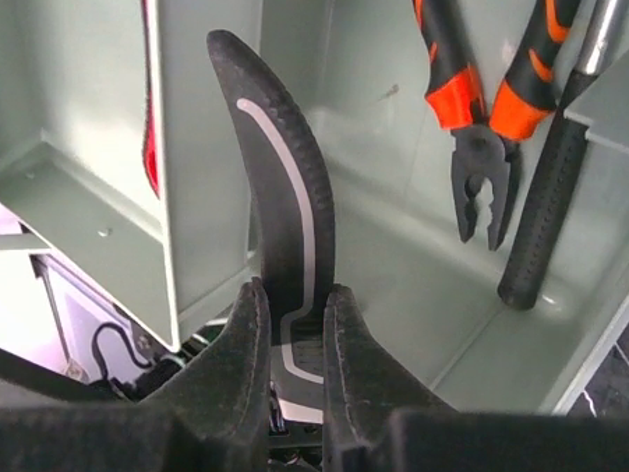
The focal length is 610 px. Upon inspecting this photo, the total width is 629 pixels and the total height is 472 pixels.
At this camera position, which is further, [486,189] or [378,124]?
[378,124]

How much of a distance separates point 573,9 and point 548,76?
29 mm

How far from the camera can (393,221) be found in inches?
14.18

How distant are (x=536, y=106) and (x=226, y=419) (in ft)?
0.750

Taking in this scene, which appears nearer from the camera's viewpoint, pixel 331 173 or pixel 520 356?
pixel 520 356

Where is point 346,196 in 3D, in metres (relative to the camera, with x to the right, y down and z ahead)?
(0.020, -0.025, 0.374)

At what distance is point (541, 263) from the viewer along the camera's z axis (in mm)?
302

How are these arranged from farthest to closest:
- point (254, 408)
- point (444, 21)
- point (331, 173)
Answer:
point (331, 173) → point (444, 21) → point (254, 408)

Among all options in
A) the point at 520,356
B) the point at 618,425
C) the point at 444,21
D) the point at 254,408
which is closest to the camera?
the point at 618,425

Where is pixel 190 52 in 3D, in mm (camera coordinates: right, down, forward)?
(-38, -57, 185)

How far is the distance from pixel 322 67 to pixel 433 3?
0.304 feet

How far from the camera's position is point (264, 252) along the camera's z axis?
13.7 cm

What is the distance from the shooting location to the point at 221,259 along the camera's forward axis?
0.831ft

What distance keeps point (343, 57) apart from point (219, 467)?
313 mm

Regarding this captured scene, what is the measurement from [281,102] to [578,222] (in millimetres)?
218

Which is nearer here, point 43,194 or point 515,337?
point 515,337

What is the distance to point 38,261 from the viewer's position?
0.825 m

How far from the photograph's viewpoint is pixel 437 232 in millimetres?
347

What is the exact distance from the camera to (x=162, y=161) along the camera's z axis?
200mm

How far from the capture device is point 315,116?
36.6 centimetres

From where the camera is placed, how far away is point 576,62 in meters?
0.252

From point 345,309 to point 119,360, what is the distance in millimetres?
704

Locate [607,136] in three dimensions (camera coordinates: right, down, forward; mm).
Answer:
(78, -27, 161)
